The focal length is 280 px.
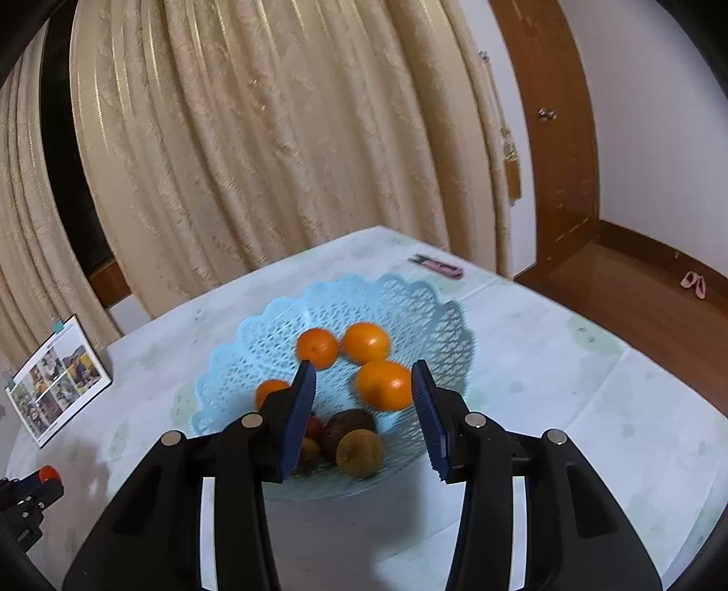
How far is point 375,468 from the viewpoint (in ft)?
0.41

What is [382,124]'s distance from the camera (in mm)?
649

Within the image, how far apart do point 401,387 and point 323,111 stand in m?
0.73

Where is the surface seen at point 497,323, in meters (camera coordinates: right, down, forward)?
(0.130, 0.024, 0.242)

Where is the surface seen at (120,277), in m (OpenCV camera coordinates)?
(-0.699, -0.061, 0.589)

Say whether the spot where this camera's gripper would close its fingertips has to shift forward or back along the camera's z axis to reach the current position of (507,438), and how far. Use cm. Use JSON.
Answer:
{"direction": "back", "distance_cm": 6.5}

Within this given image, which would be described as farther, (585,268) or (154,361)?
(585,268)

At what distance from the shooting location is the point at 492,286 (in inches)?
11.50

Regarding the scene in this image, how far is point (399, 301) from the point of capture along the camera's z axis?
0.25 meters

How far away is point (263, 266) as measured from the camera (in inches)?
25.34

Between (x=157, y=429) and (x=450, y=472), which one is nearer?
(x=450, y=472)

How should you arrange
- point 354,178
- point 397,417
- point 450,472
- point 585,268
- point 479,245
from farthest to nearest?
point 585,268, point 479,245, point 354,178, point 397,417, point 450,472

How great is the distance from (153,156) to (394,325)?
0.61 metres

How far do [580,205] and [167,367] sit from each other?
213.0cm

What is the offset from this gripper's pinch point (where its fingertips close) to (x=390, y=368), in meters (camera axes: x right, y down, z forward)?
(0.019, 0.011, 0.057)

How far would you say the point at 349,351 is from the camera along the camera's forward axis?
23.5 cm

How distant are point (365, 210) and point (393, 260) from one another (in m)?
0.43

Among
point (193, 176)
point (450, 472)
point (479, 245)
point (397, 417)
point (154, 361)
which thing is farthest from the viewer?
point (479, 245)

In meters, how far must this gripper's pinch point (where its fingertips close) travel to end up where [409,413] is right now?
0.08

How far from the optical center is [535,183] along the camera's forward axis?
1102 millimetres

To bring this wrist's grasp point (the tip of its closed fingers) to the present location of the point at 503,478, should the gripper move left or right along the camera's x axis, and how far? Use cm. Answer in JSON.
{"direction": "right", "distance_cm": 3.3}

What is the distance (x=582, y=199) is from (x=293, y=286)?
193.3 centimetres

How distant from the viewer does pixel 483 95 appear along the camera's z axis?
63.4 centimetres

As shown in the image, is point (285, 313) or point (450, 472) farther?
point (285, 313)

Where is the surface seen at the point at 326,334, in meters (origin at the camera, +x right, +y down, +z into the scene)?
(-0.030, 0.032, 0.245)

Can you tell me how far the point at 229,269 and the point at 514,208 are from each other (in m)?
1.17

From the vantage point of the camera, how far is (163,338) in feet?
1.33
